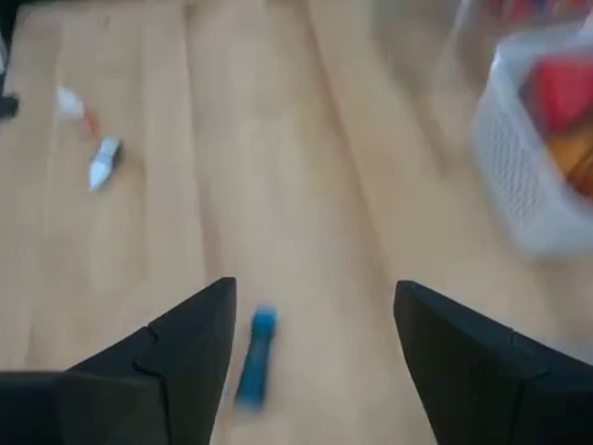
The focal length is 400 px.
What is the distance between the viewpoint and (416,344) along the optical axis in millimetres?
92

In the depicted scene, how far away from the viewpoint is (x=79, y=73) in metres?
0.418

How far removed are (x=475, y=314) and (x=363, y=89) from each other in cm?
34.9

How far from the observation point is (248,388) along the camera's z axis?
0.262 m

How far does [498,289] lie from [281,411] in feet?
0.604

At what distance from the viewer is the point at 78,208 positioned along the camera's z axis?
34.5 centimetres

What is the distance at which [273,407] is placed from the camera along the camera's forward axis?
27.2cm

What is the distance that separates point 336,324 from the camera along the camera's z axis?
0.297 m

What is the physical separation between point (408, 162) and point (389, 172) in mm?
20

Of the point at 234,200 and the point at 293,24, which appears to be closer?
the point at 234,200

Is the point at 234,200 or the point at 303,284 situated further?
the point at 234,200

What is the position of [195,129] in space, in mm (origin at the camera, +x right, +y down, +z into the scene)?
(-96, -89, 381)

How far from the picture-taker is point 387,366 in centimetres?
28.3

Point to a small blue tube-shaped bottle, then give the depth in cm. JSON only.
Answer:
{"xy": [253, 356], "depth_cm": 27.3}

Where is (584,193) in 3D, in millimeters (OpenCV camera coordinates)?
(200, -20, 281)

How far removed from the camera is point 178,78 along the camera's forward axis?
16.14 inches

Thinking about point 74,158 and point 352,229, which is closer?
point 352,229

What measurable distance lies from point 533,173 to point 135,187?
311 mm
